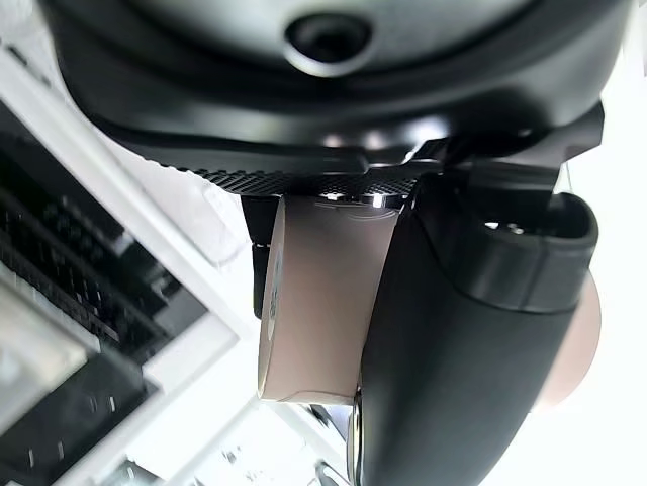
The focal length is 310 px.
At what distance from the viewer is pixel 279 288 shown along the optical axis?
0.09m

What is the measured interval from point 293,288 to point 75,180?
26.09 inches

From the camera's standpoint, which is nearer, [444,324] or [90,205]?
[444,324]

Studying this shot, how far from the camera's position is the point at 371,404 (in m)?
0.08

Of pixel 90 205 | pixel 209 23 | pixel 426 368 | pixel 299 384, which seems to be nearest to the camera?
pixel 209 23

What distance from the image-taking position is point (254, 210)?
0.401ft

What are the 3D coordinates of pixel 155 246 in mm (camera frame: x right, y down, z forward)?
(-360, -16, 599)

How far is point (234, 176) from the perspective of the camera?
0.249 ft

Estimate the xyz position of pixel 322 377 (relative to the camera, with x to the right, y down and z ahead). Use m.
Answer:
(-0.004, 0.035, 0.086)

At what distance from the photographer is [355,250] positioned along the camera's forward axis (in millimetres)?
89

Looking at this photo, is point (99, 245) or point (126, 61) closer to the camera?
point (126, 61)

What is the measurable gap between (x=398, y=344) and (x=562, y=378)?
0.207ft

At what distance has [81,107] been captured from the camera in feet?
0.17

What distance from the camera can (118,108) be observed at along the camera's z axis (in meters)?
0.05

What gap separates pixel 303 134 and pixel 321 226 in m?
0.04

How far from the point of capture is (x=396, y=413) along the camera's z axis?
0.07 metres

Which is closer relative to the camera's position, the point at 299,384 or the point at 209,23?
the point at 209,23

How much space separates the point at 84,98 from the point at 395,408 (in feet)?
0.28

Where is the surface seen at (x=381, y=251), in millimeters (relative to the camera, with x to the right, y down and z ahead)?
(13, -1, 89)

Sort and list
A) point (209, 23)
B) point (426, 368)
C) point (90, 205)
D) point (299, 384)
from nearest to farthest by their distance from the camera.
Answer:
point (209, 23) < point (426, 368) < point (299, 384) < point (90, 205)

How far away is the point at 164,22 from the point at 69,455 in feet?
2.12

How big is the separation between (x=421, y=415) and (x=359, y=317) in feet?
0.10

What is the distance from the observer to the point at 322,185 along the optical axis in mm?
85
